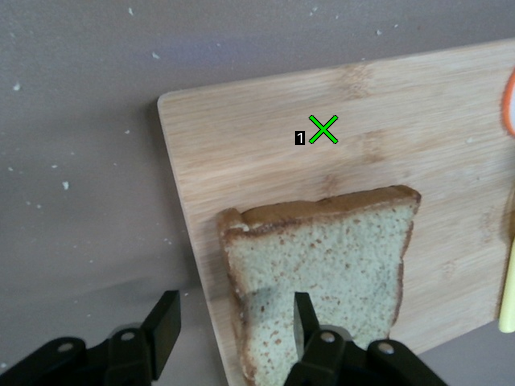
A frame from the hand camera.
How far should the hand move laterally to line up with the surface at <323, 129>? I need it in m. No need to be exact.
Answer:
Right: 0.04 m
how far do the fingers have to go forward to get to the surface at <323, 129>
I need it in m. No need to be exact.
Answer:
Approx. 0.01 m
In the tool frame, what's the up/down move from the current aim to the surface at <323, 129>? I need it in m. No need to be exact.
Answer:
Up: 0.09 m
